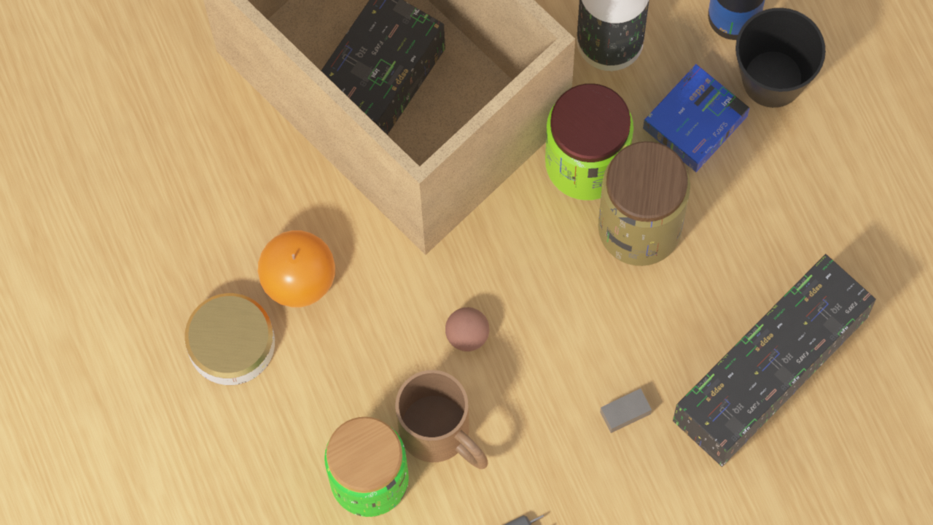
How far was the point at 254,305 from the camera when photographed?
108.66 inches

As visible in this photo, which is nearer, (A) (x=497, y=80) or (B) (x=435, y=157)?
(B) (x=435, y=157)

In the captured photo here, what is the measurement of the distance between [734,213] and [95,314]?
633 mm

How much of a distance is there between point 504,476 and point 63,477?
0.424m

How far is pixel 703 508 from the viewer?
273.2 cm

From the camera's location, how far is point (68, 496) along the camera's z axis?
2.743 meters

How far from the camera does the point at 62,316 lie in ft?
9.171

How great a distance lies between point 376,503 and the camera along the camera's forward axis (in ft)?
8.779

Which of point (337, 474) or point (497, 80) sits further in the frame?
point (497, 80)

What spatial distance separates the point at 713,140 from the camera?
281.2 centimetres

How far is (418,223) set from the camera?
107.35 inches

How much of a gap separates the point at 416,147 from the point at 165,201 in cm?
25.3

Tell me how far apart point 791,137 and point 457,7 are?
355 mm

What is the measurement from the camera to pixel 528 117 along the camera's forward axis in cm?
272.0

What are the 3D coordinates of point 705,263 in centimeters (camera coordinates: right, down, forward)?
(23.4, 0.1, 280.4)

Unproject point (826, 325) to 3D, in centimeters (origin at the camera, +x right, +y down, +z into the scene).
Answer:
(34.1, 6.0, 271.4)
